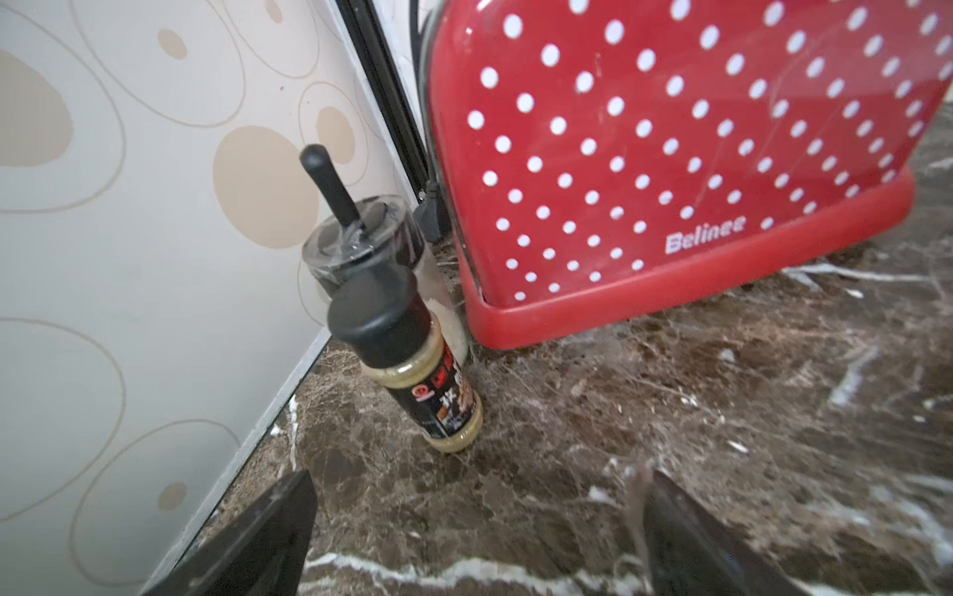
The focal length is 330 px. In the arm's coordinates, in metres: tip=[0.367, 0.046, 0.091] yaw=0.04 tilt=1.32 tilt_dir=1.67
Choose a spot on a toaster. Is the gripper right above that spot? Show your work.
Toaster: at (670, 154)
Where the gripper would land: (522, 564)
Offset right in the image ≈ 0.100 m
Offset up in the image ≈ 0.116 m
Image right, in the arm's axes = (cos(yaw), sin(yaw)) = (cos(0.04), sin(0.04)) = (0.999, 0.040)
Image up, in the arm's axes = (-sin(yaw), cos(yaw)) = (-0.040, 0.999)
Move = offset right · image right + offset up · image up = 0.100 · (0.999, 0.040) + 0.116 · (-0.040, 0.999) = (0.095, 0.120) m
Goal = tip + move = (0.367, 0.046) + (0.095, 0.120) = (0.462, 0.166) m
Distance to move = √(0.095² + 0.120²) = 0.153 m
Lined up (within 0.02 m)? 0.153 ≥ 0.02, so no
